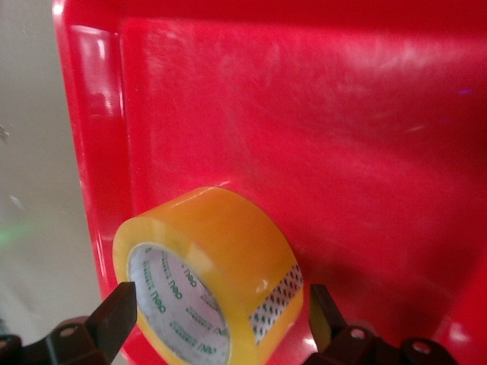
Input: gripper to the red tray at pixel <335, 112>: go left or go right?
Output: right
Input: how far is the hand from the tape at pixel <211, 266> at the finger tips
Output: 3.8 cm
